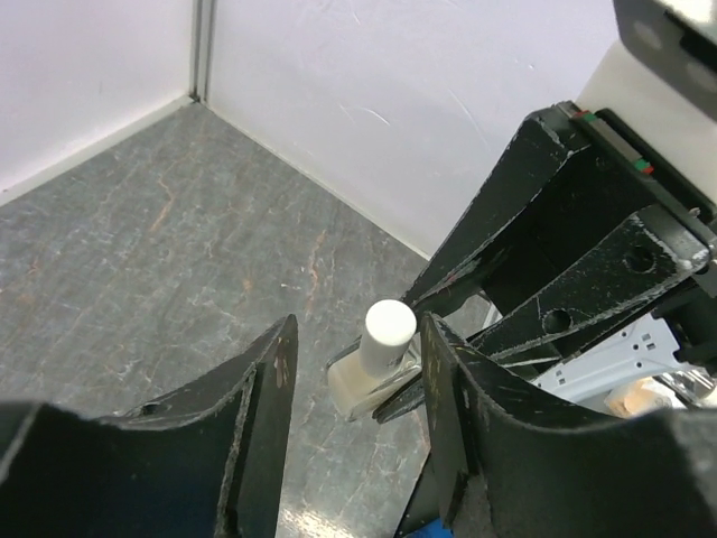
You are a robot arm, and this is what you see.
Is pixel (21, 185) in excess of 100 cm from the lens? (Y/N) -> N
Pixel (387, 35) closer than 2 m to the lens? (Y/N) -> Y
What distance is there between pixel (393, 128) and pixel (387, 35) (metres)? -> about 0.148 m
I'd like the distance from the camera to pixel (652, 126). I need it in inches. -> about 5.4 in
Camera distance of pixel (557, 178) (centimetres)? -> about 14.6 cm
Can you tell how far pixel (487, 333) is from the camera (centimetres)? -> about 16.0 cm
